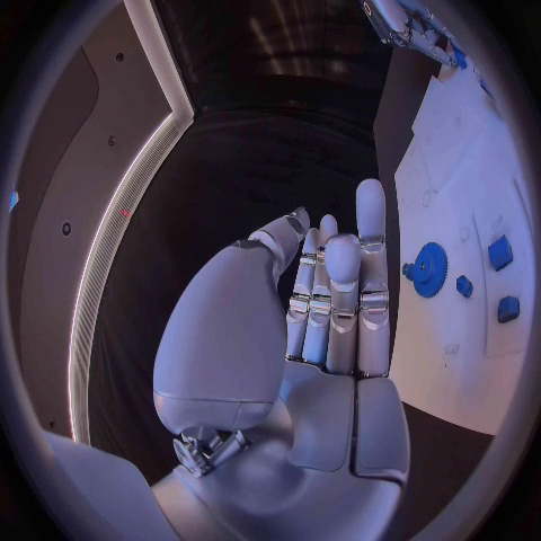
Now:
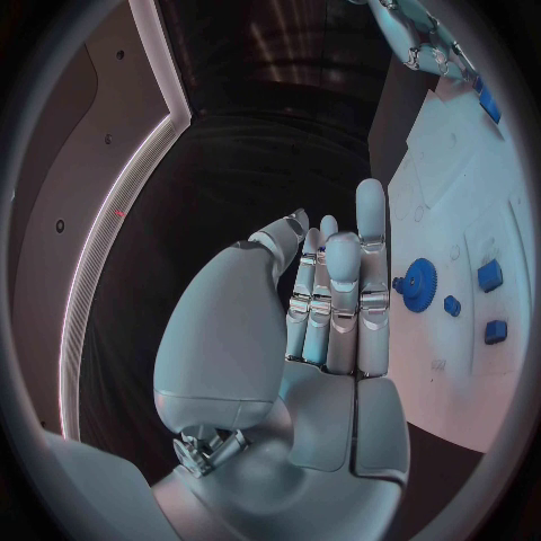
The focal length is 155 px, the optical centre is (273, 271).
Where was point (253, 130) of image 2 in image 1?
[256, 124]
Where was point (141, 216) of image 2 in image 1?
[147, 215]
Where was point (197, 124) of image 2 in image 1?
[200, 121]
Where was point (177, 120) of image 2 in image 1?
[180, 118]
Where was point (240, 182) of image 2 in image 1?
[245, 175]
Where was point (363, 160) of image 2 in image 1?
[368, 149]
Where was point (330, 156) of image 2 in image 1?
[335, 146]
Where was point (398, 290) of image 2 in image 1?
[408, 276]
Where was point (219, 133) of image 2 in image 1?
[222, 129]
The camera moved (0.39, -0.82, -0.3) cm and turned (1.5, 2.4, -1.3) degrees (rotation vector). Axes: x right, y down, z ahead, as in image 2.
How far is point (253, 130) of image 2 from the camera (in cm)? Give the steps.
Same point in image 1: (256, 124)
Lens distortion: too large to triangulate
Depth by eye ~ 95.4 cm
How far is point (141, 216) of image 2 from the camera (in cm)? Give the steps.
Same point in image 1: (147, 215)
Lens distortion: too large to triangulate
Depth by eye ~ 85.1 cm
